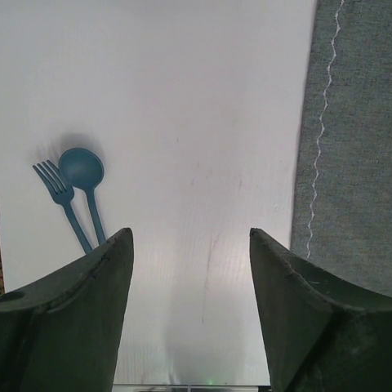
Question: How far off is the point at (x=301, y=345) from whoever took this picture?
Answer: Depth: 3.1 inches.

Question: So how far away from us is the point at (x=207, y=183) in this picture?
Answer: Depth: 12.9 inches.

Question: Between the point at (x=99, y=123) and the blue fork at (x=64, y=206), how far is it?
Answer: ~3.6 inches

Question: The point at (x=99, y=123) — depth?
Answer: That's 12.1 inches.

Question: What's the z-distance of the point at (x=357, y=238) from the camera?
Answer: About 13.9 inches.

Question: How far away does the blue fork at (x=64, y=206) sit from the point where this was shot?
Answer: Looks like 12.7 inches.

Question: Give the depth of the point at (x=316, y=48) relative to the camera.
Answer: Roughly 11.7 inches.

